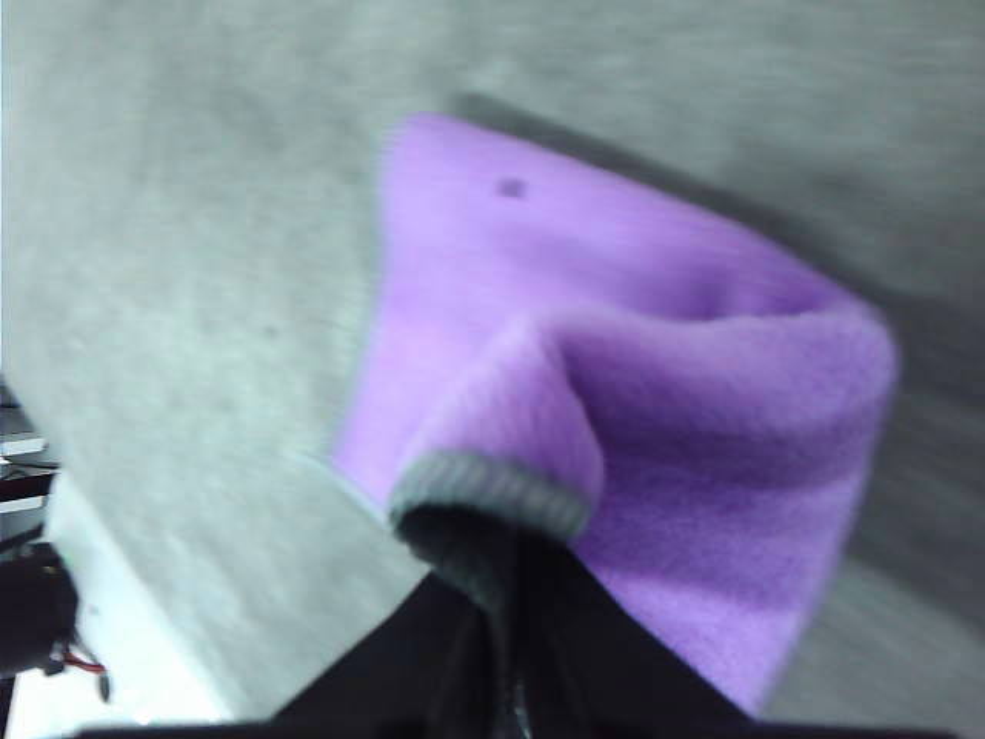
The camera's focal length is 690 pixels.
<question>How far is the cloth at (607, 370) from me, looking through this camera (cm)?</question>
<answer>About 12.8 centimeters.</answer>
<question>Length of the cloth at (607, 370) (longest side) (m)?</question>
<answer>About 0.131 meters.</answer>
